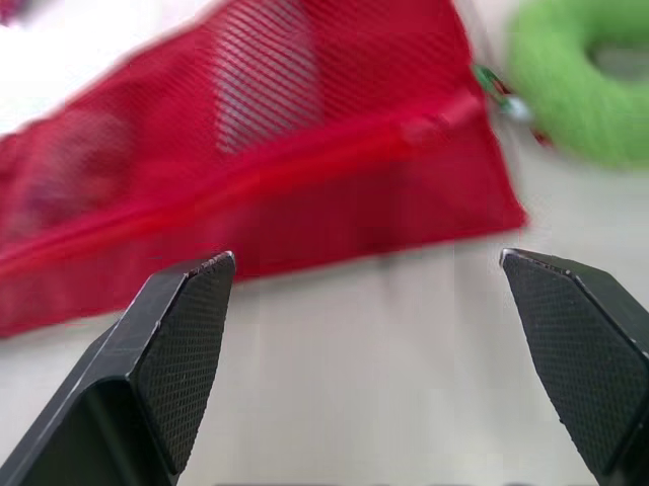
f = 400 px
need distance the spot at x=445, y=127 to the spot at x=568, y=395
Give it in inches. 3.3 in
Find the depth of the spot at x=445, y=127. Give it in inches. 4.9 in
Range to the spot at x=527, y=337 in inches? 3.5 in
